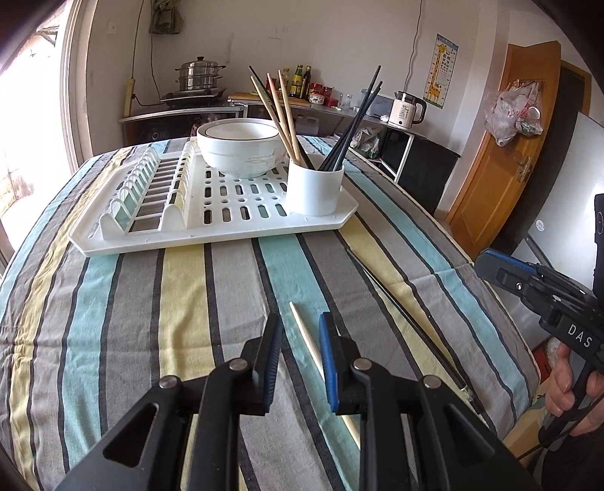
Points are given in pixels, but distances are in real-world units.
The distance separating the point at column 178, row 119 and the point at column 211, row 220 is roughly 127.2cm.
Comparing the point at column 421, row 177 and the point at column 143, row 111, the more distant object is the point at column 421, row 177.
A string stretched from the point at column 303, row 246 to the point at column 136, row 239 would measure 18.9cm.
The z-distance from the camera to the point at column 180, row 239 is 21.2cm.
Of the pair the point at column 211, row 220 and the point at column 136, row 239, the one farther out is the point at column 211, row 220.
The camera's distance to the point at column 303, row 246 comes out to 25.6cm.
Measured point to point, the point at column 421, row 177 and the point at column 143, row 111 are 207.0cm apart.
